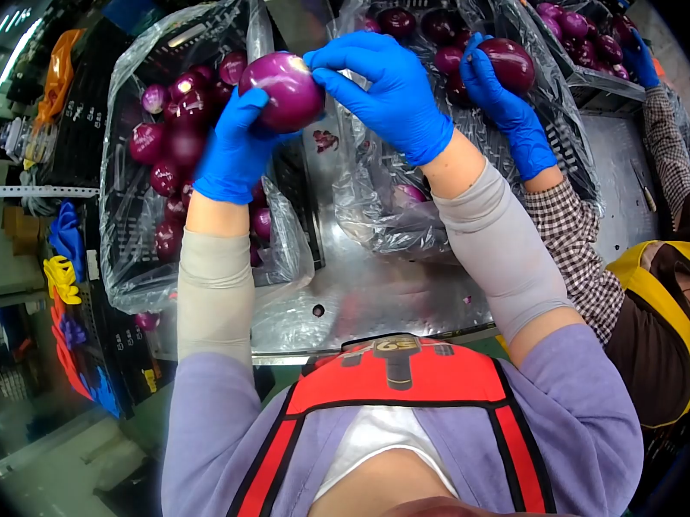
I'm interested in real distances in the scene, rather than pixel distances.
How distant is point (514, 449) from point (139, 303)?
52.7 centimetres

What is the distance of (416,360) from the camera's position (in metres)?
0.26

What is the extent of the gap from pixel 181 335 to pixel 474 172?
0.36 meters

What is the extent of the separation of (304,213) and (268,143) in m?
0.23

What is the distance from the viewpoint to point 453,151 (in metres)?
0.20

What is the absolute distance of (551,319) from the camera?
20.3 centimetres

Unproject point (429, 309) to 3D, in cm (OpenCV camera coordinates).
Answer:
(17.8, 10.6, 53.0)

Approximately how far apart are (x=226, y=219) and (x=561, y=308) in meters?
0.36

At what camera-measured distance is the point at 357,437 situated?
191mm

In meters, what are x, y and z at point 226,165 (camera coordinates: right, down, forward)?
(-0.109, -0.086, 0.217)

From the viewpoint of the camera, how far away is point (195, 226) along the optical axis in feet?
0.80

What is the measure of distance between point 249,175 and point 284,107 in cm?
8.3

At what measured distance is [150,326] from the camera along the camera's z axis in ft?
1.79

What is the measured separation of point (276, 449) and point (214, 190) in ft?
0.81

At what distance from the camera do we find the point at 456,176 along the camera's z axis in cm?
21.1

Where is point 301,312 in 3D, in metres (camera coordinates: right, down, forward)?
(-0.090, 0.113, 0.544)

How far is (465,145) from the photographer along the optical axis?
20.9cm

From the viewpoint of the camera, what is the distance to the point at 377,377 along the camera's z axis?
0.801 feet
